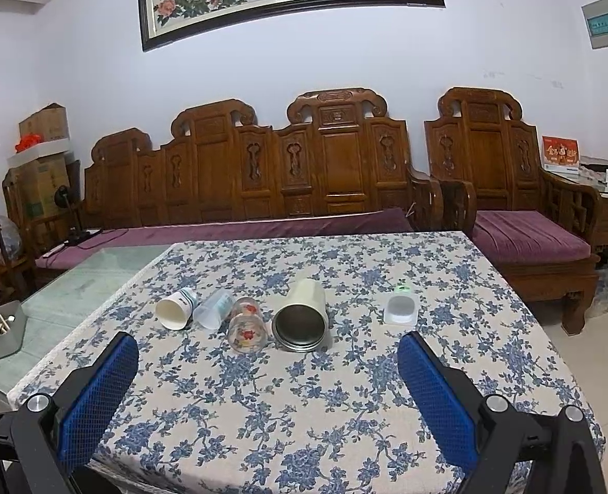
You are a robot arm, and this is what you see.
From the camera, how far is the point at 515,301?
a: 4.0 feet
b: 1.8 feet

b

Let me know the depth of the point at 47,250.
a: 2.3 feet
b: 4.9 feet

b

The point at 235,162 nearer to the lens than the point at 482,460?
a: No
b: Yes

a

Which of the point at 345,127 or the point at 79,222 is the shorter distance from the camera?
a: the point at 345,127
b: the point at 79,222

a

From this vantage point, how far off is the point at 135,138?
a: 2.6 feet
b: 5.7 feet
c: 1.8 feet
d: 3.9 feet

b

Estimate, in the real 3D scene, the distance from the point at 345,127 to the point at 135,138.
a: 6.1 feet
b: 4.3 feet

b

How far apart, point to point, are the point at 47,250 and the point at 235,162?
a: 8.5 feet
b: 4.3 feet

b

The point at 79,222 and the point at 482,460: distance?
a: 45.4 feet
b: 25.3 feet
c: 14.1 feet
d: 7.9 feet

d

